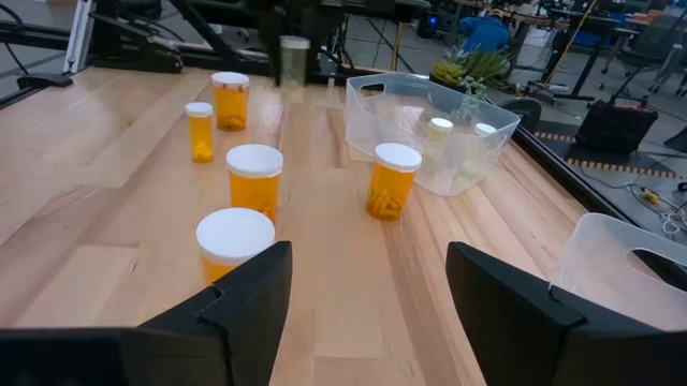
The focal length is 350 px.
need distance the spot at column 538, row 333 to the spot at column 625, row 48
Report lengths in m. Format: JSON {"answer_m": 4.56}
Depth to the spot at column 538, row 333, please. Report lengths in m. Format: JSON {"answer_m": 0.06}
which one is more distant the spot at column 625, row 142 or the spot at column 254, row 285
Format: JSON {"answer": "spot at column 625, row 142"}
